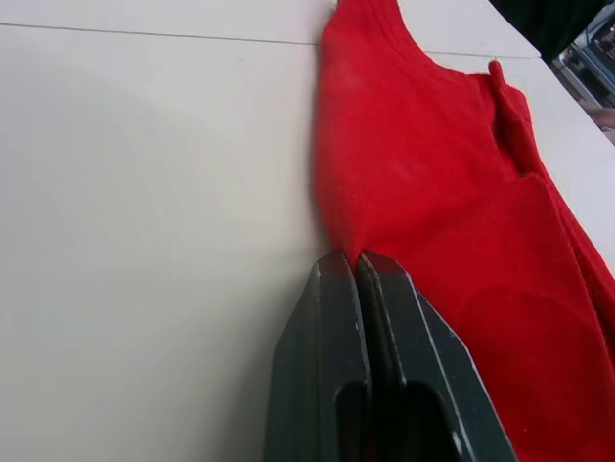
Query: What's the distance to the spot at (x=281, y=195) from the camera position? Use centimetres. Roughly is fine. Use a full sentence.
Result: In this image, the depth of the spot at (x=281, y=195) is roughly 11 cm.
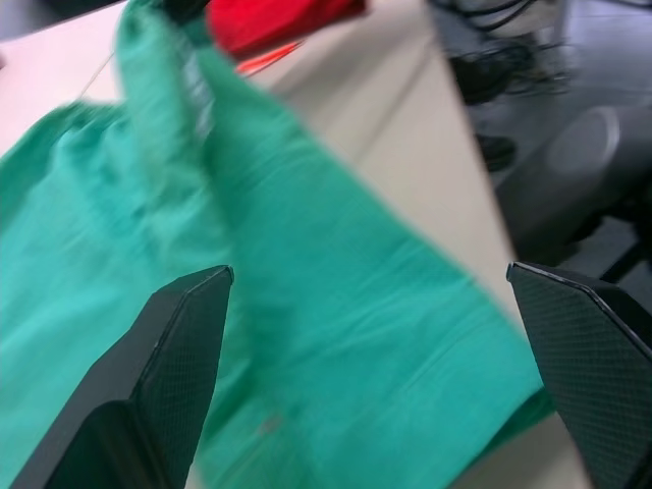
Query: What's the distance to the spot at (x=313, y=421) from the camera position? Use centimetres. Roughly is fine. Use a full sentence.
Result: In this image, the depth of the spot at (x=313, y=421) is roughly 14 cm.
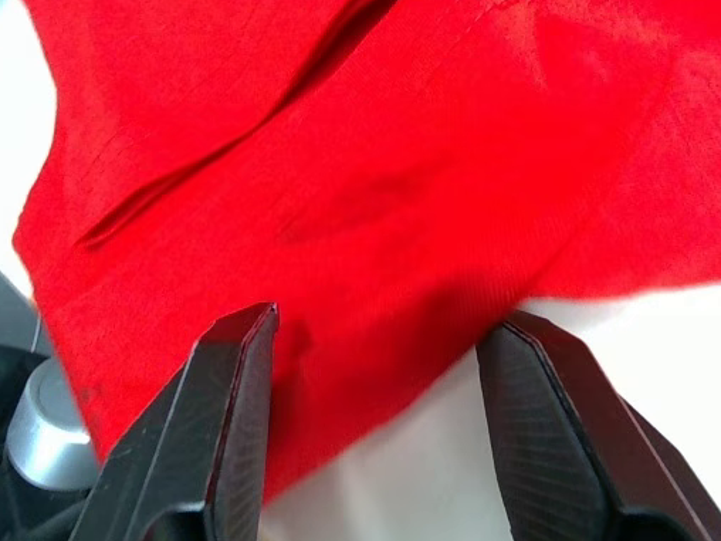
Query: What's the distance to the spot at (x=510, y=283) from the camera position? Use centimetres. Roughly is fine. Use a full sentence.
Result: In this image, the depth of the spot at (x=510, y=283) is roughly 9 cm.
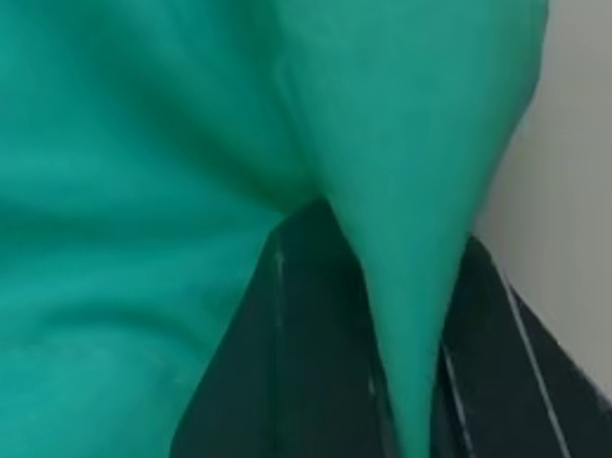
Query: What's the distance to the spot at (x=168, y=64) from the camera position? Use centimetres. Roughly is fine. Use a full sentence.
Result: In this image, the depth of the spot at (x=168, y=64) is roughly 9 cm.
